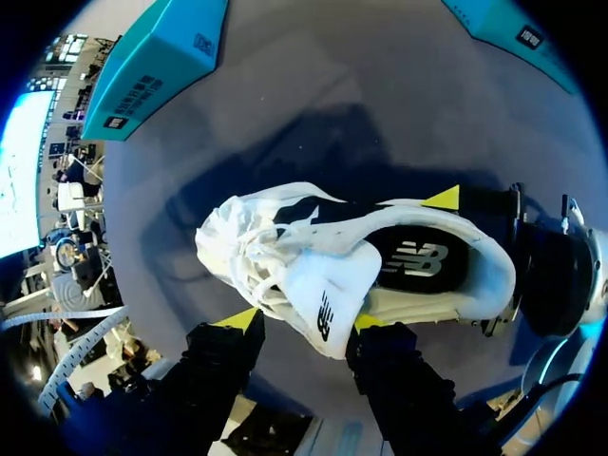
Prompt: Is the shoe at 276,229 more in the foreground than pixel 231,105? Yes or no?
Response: Yes

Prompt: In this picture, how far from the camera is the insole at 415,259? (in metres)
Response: 0.151 m

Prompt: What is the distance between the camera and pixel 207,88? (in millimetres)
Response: 229 mm

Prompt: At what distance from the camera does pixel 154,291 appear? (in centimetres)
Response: 35.3 cm

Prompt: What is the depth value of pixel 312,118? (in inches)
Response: 7.7 in

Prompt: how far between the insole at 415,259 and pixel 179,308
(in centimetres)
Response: 40.5 cm

